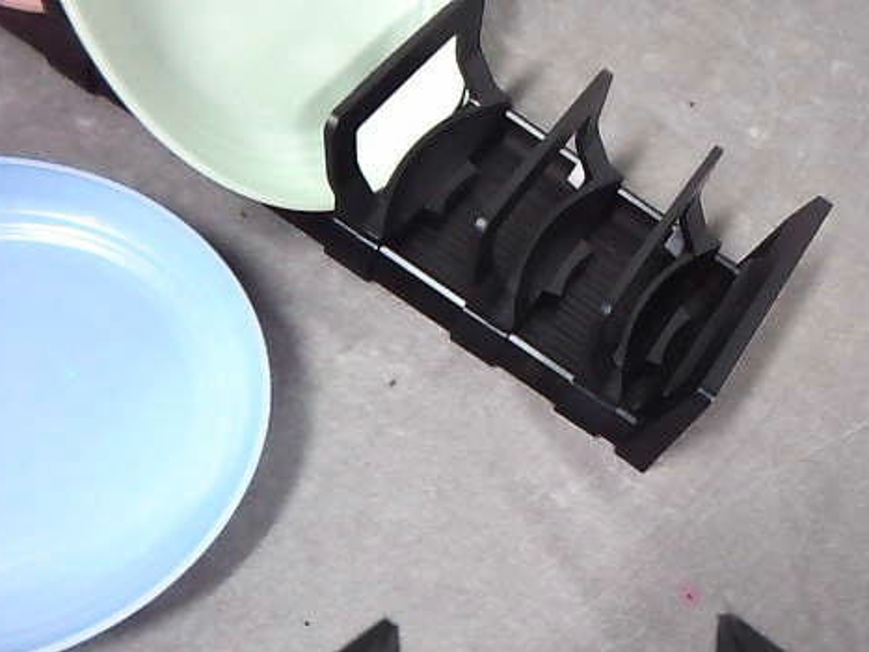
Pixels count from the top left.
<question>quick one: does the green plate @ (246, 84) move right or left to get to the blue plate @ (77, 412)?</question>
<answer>left</answer>
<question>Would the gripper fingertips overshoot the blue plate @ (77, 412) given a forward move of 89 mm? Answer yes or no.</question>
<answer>No</answer>
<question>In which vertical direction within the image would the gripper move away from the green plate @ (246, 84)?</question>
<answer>down</answer>
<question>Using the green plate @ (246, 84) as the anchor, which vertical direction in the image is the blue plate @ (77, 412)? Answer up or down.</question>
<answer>down</answer>
